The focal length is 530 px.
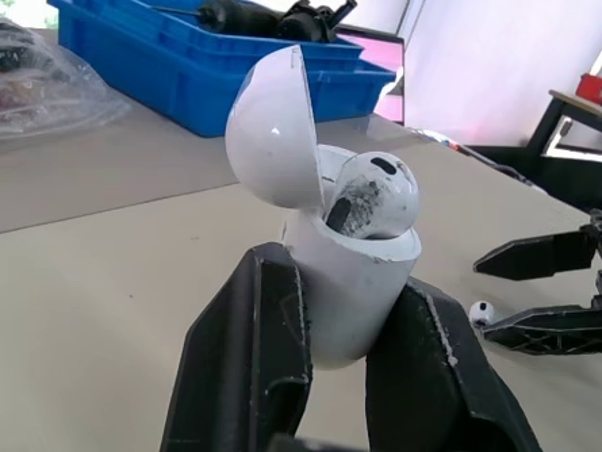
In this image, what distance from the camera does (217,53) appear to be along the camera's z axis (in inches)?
16.84

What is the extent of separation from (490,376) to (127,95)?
494mm

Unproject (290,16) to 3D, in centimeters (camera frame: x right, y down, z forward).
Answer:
(-1.2, -22.3, 58.2)

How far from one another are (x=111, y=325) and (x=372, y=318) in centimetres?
17.9

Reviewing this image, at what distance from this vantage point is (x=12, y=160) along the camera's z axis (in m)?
0.338

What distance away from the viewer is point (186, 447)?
60mm

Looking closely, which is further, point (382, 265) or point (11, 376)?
point (11, 376)

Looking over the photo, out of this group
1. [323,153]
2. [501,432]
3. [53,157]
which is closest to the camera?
[501,432]

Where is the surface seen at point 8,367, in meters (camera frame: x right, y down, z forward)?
(-0.110, 0.053, 0.194)

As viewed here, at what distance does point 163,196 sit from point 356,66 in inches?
15.55

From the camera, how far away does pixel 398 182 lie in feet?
0.266

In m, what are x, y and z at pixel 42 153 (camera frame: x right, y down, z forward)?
(-0.176, -0.049, 0.359)

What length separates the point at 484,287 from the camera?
37.1 centimetres

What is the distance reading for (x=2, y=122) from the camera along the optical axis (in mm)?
339

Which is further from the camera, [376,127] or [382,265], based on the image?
[376,127]

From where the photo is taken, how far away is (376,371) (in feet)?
0.270

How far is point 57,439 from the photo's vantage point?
0.570 feet

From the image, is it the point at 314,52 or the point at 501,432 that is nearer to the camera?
the point at 501,432

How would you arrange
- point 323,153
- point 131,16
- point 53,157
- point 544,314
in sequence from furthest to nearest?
point 131,16 > point 53,157 > point 544,314 > point 323,153

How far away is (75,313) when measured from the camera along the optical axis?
23.0 cm

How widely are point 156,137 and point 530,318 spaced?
313 millimetres

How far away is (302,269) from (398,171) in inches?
0.83
